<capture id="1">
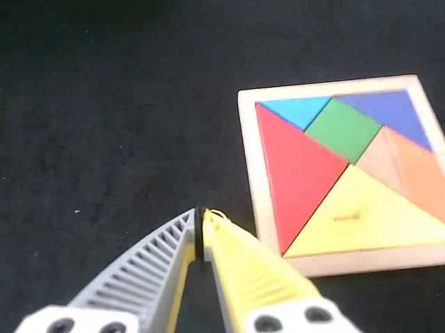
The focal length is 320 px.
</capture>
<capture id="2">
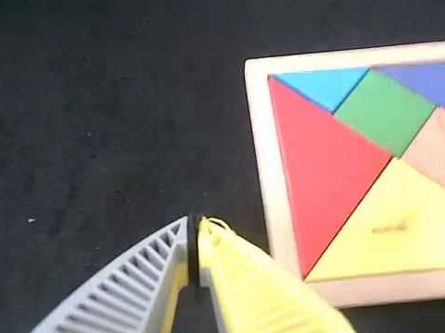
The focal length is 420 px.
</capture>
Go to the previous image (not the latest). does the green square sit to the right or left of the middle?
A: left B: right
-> B
